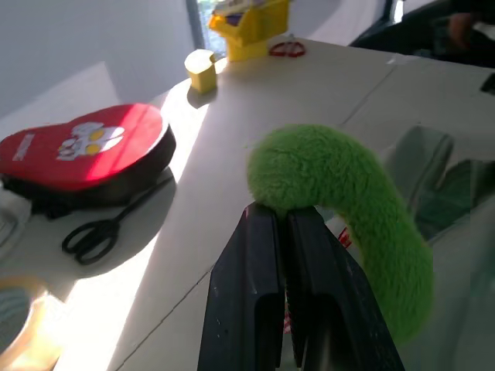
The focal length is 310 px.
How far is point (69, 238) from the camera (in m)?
0.371
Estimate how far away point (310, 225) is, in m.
0.078
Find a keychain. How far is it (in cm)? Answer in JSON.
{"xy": [341, 192], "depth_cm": 8.7}
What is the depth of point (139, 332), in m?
0.288
